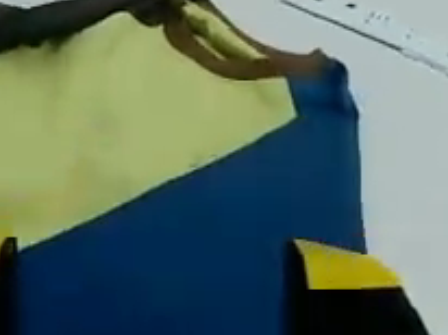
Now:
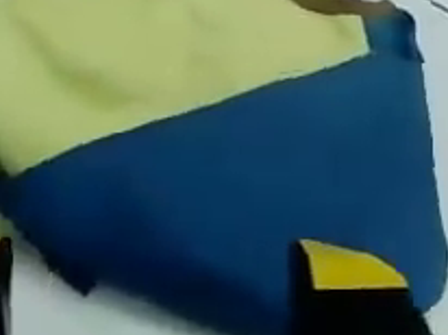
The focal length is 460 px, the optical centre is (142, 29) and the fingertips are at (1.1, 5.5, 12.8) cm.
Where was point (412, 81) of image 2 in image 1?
[346, 140]
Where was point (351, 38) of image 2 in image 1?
[275, 104]
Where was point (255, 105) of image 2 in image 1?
[168, 198]
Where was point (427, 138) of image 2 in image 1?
[358, 204]
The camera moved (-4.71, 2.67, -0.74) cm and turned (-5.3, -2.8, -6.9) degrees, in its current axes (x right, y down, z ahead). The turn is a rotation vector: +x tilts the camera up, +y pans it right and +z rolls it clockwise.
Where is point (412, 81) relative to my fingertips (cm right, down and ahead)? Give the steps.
In image 1: (346, 140)
Lens distortion: too large to triangulate
Estimated depth ≈ 25.2 cm
Right of the camera ≈ 17.0 cm
Down from the camera ≈ 3.3 cm
From the fingertips = (right, down, depth) - fingertips = (17.0, 3.3, 25.2) - (1.1, 5.5, 12.8) = (15.9, -2.2, 12.4) cm
Between the fingers? no
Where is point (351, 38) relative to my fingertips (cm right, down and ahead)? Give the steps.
In image 1: (275, 104)
Lens distortion: too large to triangulate
Estimated depth ≈ 28.9 cm
Right of the camera ≈ 14.2 cm
Down from the camera ≈ 0.6 cm
From the fingertips = (right, down, depth) - fingertips = (14.2, 0.6, 28.9) - (1.1, 5.5, 12.8) = (13.1, -4.9, 16.1) cm
Between the fingers? no
